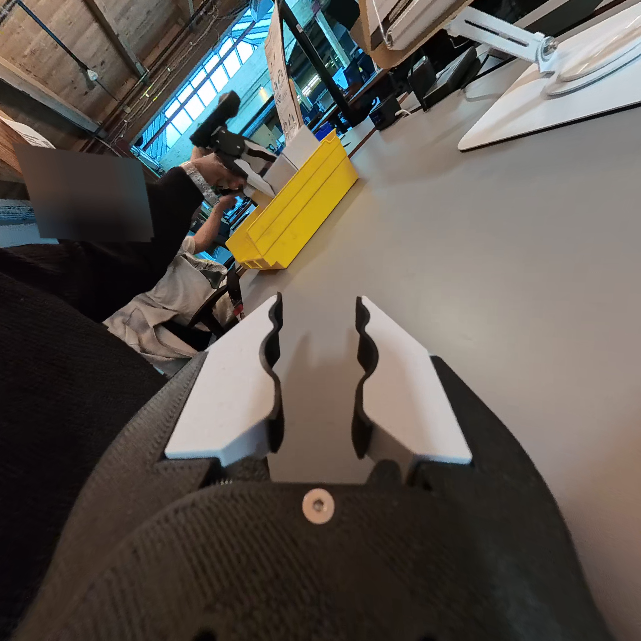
1. Checking: how far is the grey table at x=485, y=312 from my camera right now?
17 cm
2. Checking: how far is the surface at x=230, y=338 from my camera right now?
10 cm
3. Checking: how far is the surface at x=179, y=14 from my camera right now?
452 cm
4. Checking: how far is the seated person at x=173, y=294 from my camera right now?
112 cm
5. Checking: how far is the white box at x=294, y=156 from my camera right now?
53 cm
6. Checking: how far is the surface at x=142, y=52 from my camera right now?
444 cm
